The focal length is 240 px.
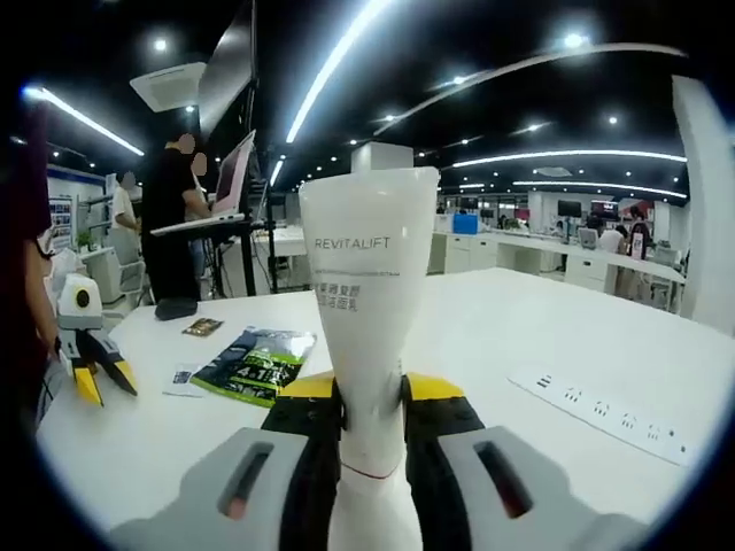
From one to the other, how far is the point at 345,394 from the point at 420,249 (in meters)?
0.065

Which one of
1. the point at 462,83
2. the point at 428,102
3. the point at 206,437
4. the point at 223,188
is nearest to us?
the point at 206,437

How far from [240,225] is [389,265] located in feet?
2.396

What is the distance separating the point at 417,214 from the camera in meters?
0.081

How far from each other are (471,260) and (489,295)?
6.918 ft

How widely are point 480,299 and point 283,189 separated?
5558 mm

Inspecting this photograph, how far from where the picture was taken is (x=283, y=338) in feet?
1.053

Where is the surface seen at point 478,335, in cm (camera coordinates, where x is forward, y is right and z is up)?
(33.3, 16.0, -10.2)

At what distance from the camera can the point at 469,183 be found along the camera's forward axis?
17.248 feet

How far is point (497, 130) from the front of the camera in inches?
137.06

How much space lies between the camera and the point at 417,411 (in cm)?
7.7

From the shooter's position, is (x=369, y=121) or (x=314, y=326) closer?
(x=314, y=326)

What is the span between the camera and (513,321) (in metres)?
0.368

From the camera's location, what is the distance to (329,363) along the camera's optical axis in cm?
27.0

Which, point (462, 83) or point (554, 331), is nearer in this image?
point (554, 331)

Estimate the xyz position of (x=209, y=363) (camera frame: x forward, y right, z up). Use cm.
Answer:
(23.4, -20.1, -11.8)

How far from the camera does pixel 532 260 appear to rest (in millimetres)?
2499

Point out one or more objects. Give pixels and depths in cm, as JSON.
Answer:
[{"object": "white REVITALIFT tube", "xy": [368, 344], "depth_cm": 8.5}]
